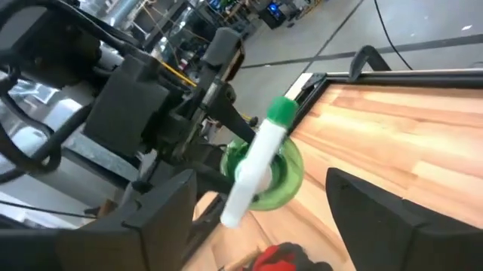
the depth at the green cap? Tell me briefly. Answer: The camera is 13.4 cm from the green cap.
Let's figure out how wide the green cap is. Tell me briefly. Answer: 1.5 cm
